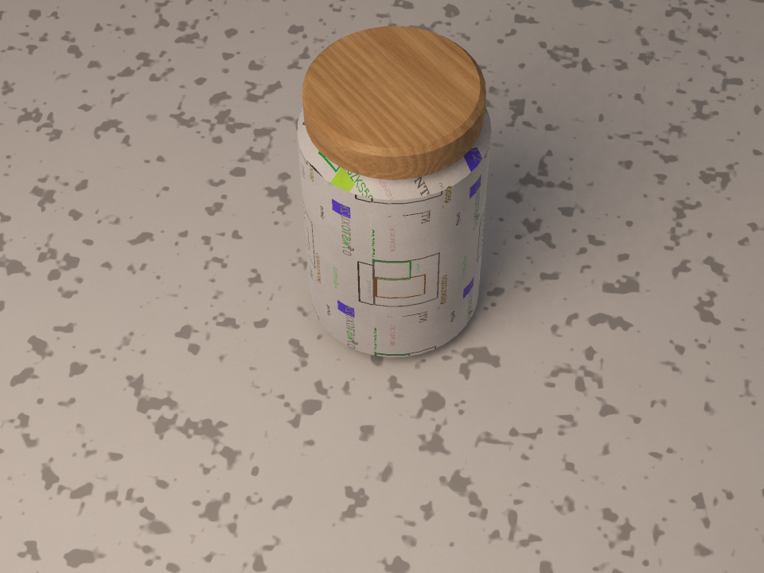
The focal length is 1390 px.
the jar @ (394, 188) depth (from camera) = 18.0 in.
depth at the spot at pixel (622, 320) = 21.5 in.
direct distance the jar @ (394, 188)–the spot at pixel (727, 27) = 10.3 in.
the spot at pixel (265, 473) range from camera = 19.9 in.
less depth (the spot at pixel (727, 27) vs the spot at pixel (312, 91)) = The spot at pixel (312, 91).
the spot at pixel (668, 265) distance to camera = 22.2 in.
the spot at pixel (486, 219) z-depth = 22.8 in.
